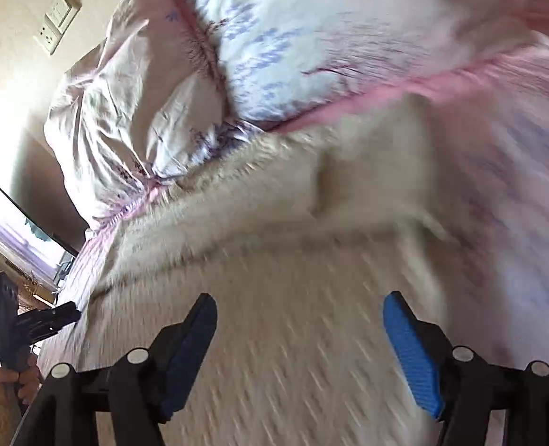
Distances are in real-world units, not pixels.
Input: I'd like to know the distance between pixel (83, 382) and pixel (455, 363).
Output: 11.0 centimeters.
Input: Report the depth value at pixel (178, 351).
Output: 7.8 centimeters.
Input: Work out whether pixel (83, 382) or pixel (503, 201) is the more distant one.
Output: Pixel (503, 201).
Input: Of pixel (455, 363) and pixel (419, 221), is the latter farther from the camera?
Output: Yes.
